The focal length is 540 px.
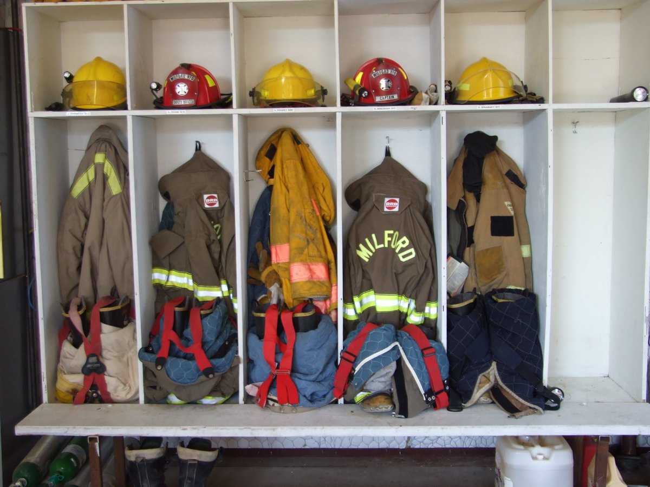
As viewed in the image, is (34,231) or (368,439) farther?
(368,439)

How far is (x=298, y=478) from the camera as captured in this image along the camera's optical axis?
2.78 metres

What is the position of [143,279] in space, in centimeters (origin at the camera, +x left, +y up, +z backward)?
(86, -17, -257)

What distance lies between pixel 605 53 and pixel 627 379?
1627 mm

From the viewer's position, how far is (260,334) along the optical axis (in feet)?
8.38

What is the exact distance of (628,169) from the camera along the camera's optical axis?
2627mm

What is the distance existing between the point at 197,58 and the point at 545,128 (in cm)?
173

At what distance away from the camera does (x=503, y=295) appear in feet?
8.48

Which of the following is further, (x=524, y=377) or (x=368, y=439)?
(x=368, y=439)

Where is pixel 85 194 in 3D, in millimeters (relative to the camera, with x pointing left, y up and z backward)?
(1164, 238, -2625)

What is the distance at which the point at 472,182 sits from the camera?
2.57 metres

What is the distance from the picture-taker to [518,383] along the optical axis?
2.41m

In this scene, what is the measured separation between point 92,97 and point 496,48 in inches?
77.7

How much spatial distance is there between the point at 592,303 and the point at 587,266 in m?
0.20

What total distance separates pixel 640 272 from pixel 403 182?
1181 millimetres

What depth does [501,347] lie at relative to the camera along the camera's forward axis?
2461 mm

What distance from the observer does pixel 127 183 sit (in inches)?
105

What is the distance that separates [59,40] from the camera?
273cm

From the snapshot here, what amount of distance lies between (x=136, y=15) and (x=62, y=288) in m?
1.35

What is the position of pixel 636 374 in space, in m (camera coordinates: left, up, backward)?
(-1.48, -0.62, -2.57)
